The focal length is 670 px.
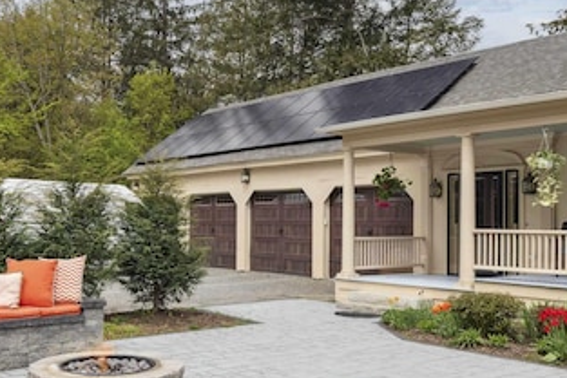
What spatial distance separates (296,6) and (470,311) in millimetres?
23105

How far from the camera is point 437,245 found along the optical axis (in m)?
13.3

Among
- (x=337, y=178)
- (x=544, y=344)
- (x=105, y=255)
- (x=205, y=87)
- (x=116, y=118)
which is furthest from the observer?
(x=205, y=87)

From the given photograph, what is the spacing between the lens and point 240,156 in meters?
17.7

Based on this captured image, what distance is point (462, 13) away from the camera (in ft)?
96.1

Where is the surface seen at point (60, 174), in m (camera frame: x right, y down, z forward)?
(-3.33, -0.22, 9.65)

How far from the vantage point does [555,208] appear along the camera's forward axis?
1184 centimetres

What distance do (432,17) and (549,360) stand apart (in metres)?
23.6

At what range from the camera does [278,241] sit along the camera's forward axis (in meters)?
16.9

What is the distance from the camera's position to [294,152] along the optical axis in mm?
16168

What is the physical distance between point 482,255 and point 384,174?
8.84 feet

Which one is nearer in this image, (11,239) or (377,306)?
(11,239)

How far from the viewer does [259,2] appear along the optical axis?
101 ft

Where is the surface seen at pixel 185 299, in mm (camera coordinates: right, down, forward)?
(-1840, 2075, 12260)

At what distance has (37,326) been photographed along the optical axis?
6.94 metres

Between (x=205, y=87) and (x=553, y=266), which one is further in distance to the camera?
(x=205, y=87)

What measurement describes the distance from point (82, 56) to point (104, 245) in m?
15.4

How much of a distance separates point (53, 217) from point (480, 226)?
7.74 metres

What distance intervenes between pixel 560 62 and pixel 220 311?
7.48 meters

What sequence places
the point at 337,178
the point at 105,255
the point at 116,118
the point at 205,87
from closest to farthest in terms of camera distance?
the point at 105,255 → the point at 337,178 → the point at 116,118 → the point at 205,87

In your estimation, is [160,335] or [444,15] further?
[444,15]

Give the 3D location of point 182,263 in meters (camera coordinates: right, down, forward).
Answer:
(-1.61, 1.17, 10.35)

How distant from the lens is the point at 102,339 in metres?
7.67
